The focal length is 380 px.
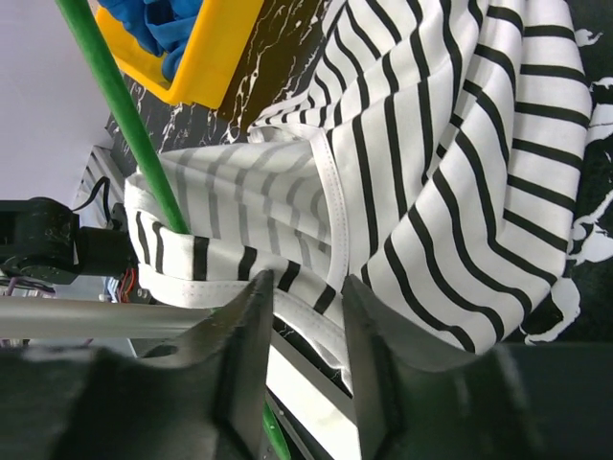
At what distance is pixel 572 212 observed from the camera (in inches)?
6.85

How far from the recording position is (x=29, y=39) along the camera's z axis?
56.8 cm

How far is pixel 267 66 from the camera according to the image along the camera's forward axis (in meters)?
0.372

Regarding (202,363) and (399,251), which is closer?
(202,363)

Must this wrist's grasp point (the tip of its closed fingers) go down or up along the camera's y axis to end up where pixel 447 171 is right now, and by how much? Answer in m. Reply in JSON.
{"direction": "up", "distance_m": 0.048}

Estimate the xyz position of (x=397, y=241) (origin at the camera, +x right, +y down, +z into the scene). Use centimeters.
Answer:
(4.1, 0.4, 17.5)

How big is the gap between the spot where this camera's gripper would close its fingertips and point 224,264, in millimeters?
32

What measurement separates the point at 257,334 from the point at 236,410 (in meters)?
0.029

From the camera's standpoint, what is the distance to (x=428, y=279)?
0.583ft

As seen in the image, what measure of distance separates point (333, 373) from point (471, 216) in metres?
0.153

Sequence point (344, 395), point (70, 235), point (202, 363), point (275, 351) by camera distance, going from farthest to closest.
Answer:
point (70, 235) > point (275, 351) > point (344, 395) > point (202, 363)

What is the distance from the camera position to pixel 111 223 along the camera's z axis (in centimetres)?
54.1

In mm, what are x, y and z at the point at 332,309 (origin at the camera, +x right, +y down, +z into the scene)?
(9, 30, 152)

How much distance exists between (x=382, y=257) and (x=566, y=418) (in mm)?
149

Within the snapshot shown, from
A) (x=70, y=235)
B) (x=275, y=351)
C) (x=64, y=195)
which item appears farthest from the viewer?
(x=64, y=195)

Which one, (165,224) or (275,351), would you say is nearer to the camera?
(165,224)

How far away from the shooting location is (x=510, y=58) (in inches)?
6.84

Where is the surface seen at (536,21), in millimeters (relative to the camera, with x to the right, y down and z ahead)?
(111, -104, 182)

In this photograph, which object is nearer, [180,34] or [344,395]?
[344,395]

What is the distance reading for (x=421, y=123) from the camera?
184mm

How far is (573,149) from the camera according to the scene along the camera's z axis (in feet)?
0.566

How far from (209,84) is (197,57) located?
33mm

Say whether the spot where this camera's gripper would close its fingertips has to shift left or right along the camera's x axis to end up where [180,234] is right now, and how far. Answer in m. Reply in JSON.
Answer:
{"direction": "left", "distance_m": 0.047}

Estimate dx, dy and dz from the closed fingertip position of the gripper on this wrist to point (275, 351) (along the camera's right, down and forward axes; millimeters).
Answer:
(-24, 69, 132)

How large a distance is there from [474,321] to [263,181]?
127mm

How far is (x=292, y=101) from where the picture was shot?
0.310m

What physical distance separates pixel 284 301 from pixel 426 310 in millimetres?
73
